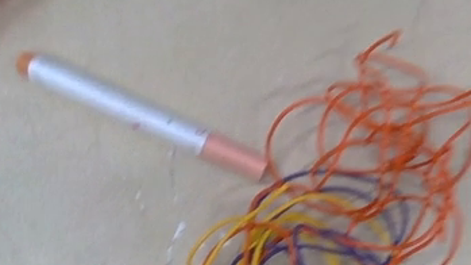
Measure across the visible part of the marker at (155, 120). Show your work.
Physical size ≈ 12.4 cm
Endpoints: (18, 58), (264, 169)
Apparent size = √((264 - 18)² + (169 - 58)²) = 270 px
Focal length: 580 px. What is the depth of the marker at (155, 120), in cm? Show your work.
Distance = focal length · physical size / apparent size = 580 · 12.4 / 270 = 26.6 cm
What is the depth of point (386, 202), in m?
0.285
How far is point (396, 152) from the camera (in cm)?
28.9
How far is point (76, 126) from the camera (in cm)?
27.2
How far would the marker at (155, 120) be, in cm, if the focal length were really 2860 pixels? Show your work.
Distance = focal length · physical size / apparent size = 2860 · 12.4 / 270 = 131.3 cm
